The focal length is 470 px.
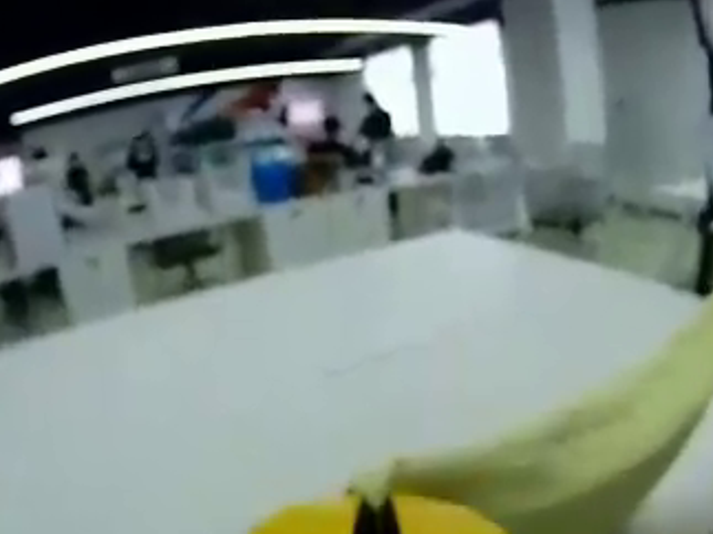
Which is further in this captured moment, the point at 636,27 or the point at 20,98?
the point at 20,98

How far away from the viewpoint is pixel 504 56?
14.463ft

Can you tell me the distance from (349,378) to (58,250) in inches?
84.01

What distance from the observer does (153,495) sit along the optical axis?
1.576ft

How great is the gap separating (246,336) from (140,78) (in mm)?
5580

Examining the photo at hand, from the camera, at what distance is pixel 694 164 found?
12.184ft

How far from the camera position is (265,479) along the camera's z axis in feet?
1.657

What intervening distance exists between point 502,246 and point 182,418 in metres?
1.011

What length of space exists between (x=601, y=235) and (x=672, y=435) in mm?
4108

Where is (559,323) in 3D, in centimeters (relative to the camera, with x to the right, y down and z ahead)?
(37.6, 10.1, 80.9)

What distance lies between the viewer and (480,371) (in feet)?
2.266

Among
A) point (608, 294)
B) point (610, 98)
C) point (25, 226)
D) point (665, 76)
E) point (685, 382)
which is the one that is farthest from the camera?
point (610, 98)

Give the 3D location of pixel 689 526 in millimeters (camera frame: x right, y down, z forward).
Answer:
(330, 251, 323)

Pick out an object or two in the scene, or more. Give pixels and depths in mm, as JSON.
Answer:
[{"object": "long white table", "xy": [133, 424], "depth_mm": 632}, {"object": "pale yellow garment", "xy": [621, 433], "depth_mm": 167}]

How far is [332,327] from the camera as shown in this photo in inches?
36.02

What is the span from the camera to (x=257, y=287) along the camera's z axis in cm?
120.5

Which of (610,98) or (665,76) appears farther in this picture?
(610,98)

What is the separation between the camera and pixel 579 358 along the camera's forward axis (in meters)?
0.681
